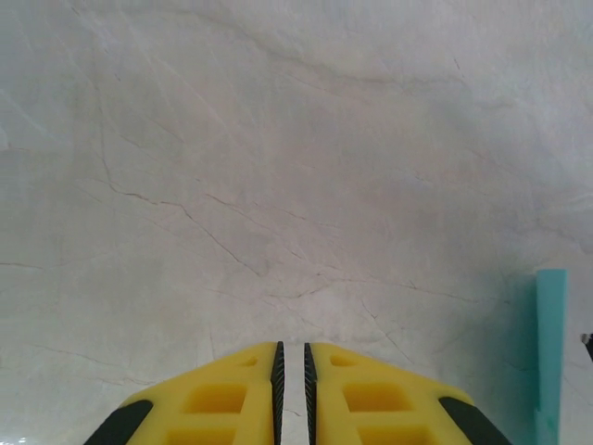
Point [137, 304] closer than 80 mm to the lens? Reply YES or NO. NO.
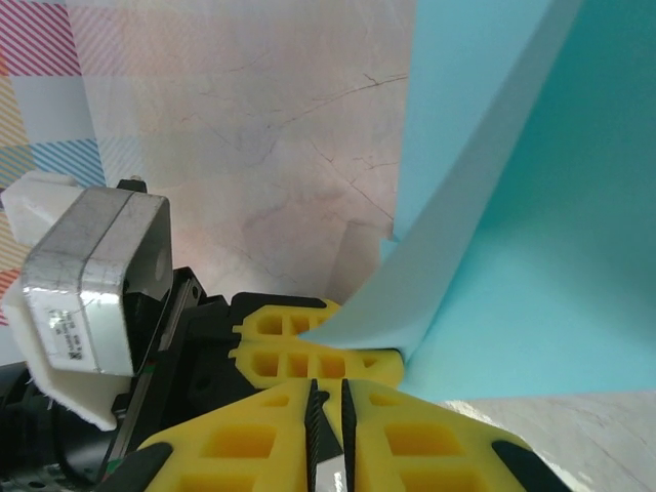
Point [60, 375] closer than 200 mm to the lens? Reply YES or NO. YES.
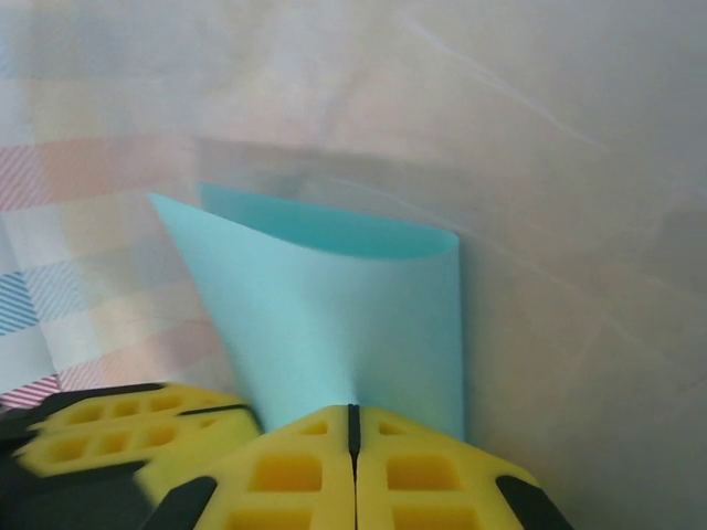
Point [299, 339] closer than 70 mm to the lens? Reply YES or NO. NO.
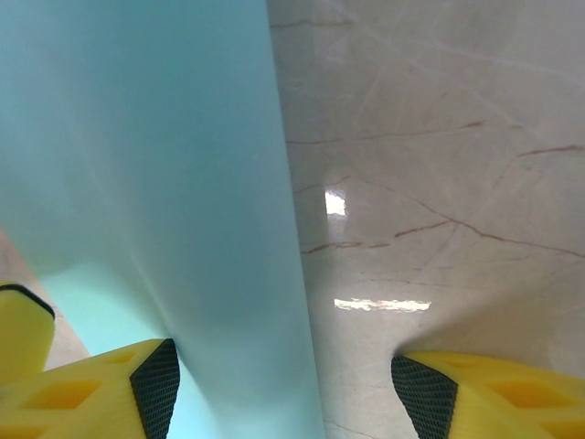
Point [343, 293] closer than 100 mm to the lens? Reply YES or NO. YES.
